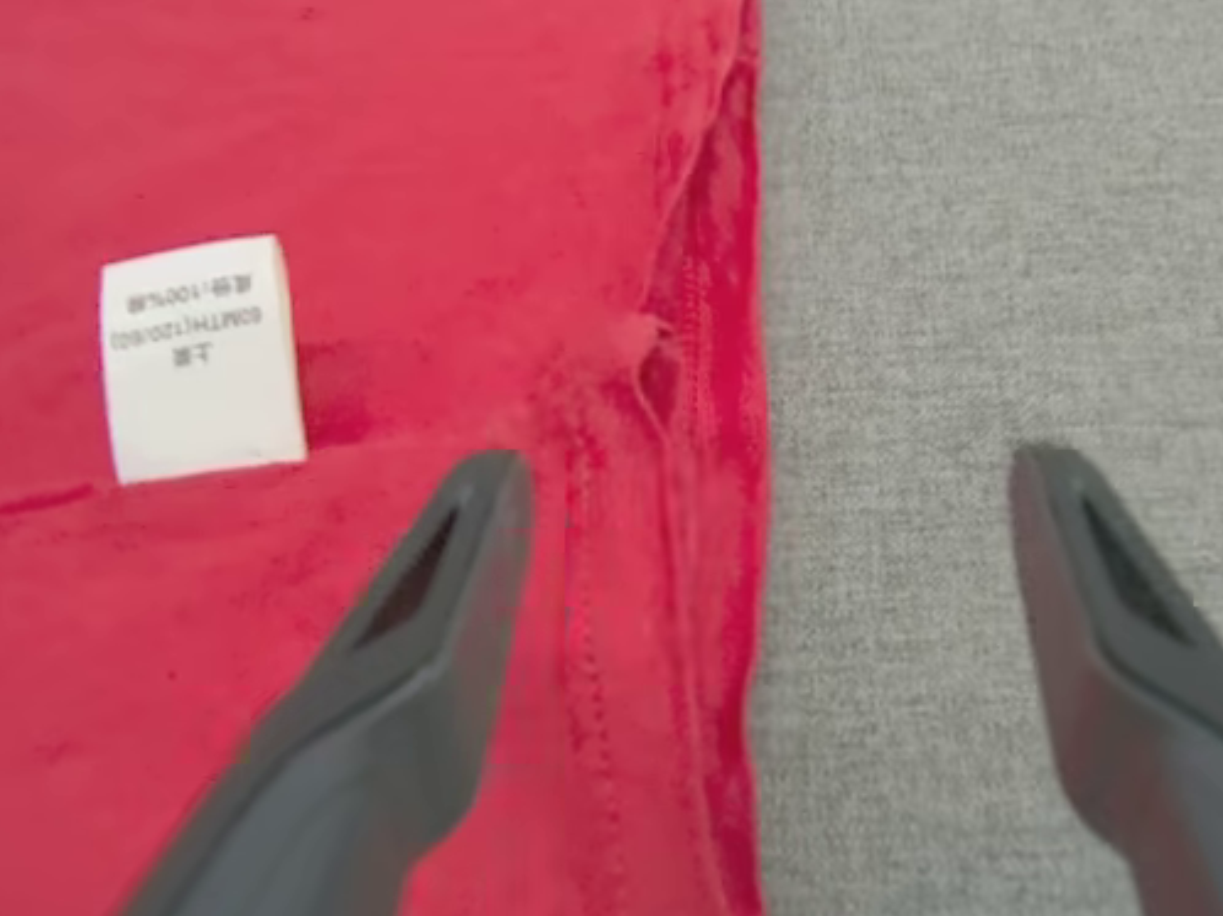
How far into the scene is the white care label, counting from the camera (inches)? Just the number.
6.7

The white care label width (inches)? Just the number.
1.1

